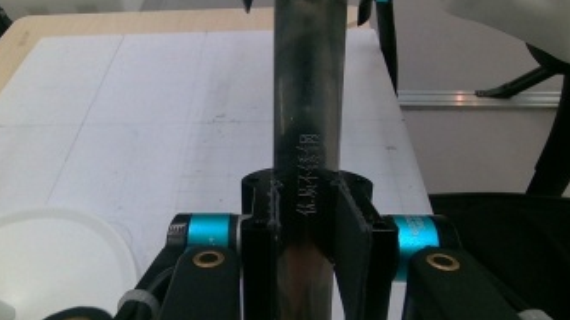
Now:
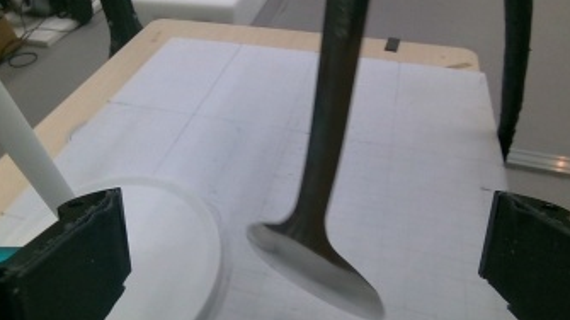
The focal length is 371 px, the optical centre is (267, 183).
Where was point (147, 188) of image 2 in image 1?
[40, 221]
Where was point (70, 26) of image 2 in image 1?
out of view
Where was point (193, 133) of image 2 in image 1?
[85, 146]
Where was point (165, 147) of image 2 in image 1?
[56, 167]
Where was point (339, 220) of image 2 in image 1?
hidden
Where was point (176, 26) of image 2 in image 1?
[45, 23]
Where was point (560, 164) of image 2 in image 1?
[457, 98]
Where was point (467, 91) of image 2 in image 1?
[360, 50]
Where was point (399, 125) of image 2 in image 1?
hidden
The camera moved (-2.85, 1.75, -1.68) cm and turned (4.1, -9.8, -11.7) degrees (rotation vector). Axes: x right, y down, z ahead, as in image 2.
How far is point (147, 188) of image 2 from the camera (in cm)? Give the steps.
Same point in image 1: (40, 221)
Lens distortion: small
With the camera's turn undone = (40, 221) rotated by (-4.1, 9.8, 11.7) degrees = (113, 206)
Parallax in x = 113 - 147 = -34 px
Pixels from centre = 113 - 267 = -154 px
Depth = (focal length · move right - pixels from centre · move ahead) / parallax = (371 · (-2.85) - (-154) · (-1.68)) / (-34) = (-1057.35 - 258.72) / (-34) = -1316.07 / (-34) = 38.7 cm
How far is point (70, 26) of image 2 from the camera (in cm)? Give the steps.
Same point in image 1: out of view, so can't triangulate
Estimated depth ≈ 204.7 cm
